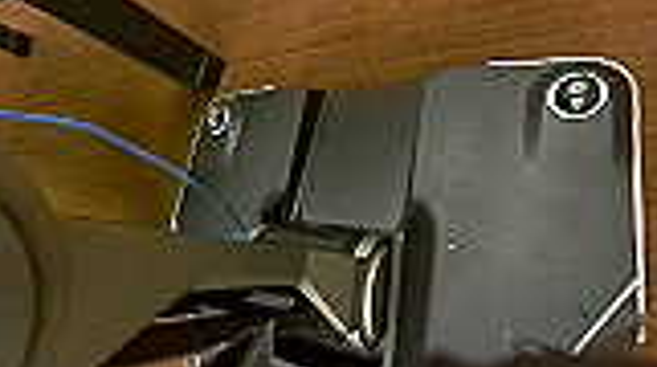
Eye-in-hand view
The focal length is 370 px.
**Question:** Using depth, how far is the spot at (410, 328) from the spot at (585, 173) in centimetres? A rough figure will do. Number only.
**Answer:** 25

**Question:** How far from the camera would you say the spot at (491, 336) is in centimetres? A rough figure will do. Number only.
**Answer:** 38

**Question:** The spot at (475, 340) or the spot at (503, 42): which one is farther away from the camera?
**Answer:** spot at (503, 42)

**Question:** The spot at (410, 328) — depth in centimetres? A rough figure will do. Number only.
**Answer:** 41

